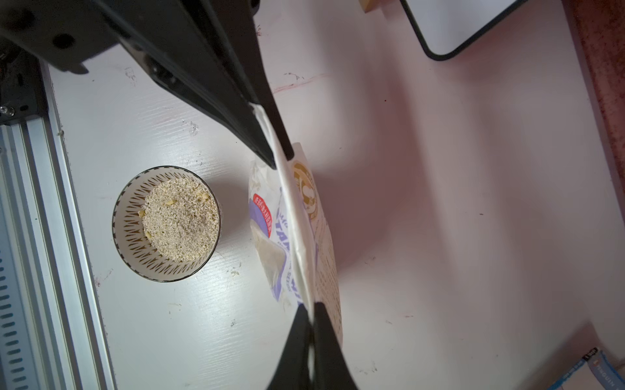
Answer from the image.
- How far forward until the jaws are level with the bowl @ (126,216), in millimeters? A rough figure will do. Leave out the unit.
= 138
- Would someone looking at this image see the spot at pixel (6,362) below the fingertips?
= yes
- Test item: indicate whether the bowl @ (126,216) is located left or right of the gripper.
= left
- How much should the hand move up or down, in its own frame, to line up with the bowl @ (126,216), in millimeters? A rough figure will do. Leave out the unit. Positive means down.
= 42
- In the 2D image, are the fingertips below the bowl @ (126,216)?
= yes
